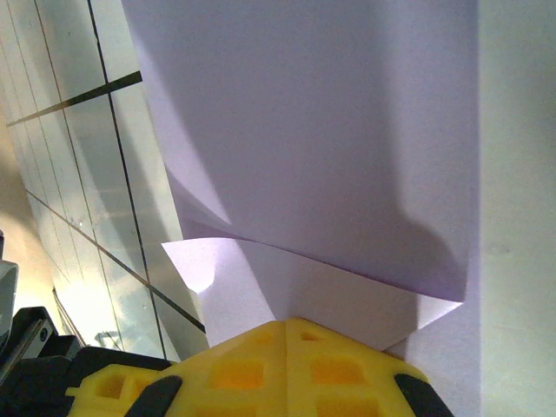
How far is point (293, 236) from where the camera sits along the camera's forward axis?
0.09 meters

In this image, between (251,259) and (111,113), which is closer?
(251,259)

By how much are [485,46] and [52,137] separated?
1.043 ft

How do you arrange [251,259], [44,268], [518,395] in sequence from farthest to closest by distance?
[44,268] → [251,259] → [518,395]

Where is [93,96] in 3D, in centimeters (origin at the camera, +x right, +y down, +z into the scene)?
(-9.4, -5.9, 17.3)

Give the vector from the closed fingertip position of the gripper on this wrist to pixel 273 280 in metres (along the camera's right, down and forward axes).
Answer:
(-0.003, -0.015, 0.002)

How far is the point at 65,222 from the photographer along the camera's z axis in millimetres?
339

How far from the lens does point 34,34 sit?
233 mm

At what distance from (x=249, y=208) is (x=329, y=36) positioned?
0.05 meters

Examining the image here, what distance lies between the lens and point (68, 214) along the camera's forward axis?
0.31m

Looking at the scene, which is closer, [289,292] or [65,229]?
[289,292]

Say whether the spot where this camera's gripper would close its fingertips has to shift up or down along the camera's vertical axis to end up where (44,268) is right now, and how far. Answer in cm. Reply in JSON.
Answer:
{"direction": "down", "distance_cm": 7.2}

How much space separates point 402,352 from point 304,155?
4.5 cm

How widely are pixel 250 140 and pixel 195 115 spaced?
0.088ft

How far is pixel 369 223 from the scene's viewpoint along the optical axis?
67 mm

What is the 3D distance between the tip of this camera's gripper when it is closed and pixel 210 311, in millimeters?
46

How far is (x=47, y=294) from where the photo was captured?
650mm

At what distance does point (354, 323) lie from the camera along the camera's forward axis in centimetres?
7.6

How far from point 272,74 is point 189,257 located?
7.0 cm

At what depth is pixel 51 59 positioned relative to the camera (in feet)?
0.71

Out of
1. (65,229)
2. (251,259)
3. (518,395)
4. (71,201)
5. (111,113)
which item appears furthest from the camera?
(65,229)

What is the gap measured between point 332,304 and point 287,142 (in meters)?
0.04

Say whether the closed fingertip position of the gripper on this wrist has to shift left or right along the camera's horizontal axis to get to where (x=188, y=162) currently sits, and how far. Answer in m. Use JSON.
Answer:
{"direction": "left", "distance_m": 0.032}

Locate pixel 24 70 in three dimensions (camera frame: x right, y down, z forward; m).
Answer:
(-0.219, -0.122, 0.294)

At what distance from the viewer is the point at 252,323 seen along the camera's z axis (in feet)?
0.36

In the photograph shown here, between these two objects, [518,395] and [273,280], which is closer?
[518,395]

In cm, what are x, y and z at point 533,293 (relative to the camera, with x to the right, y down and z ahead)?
(3.6, 1.2, 4.8)
